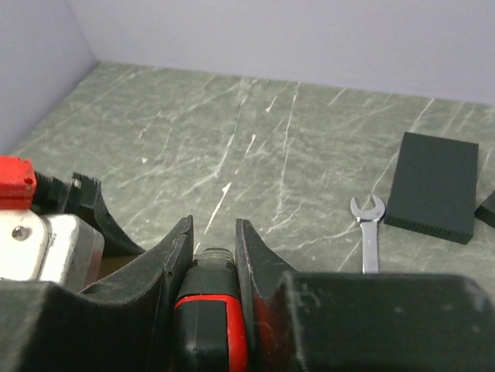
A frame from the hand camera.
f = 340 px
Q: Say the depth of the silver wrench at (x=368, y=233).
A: ~0.460 m
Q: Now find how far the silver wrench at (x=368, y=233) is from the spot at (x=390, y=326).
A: ~0.456 m
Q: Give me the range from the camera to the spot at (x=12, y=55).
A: ~0.676 m
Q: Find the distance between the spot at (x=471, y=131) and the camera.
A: ~0.546 m
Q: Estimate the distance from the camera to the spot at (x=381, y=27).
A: ~0.548 m
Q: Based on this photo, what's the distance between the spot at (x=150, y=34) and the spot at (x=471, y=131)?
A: ~0.657 m
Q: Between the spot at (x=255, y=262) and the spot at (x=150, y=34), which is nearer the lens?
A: the spot at (x=255, y=262)
